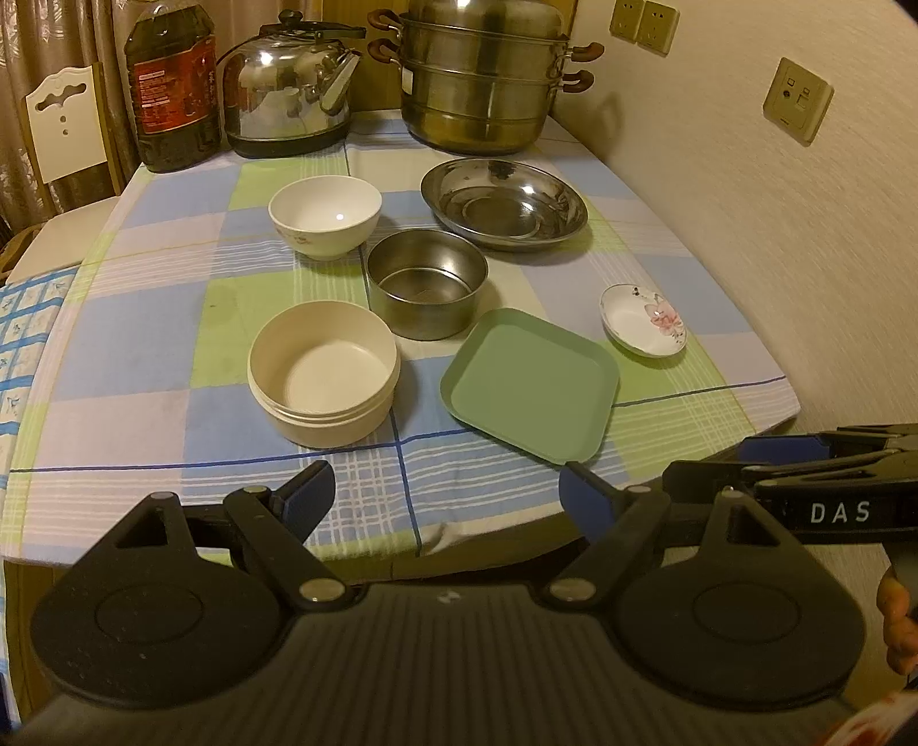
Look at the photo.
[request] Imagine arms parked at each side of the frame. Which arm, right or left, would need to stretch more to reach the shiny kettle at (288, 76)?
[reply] right
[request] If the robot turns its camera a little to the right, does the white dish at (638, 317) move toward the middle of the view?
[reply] yes
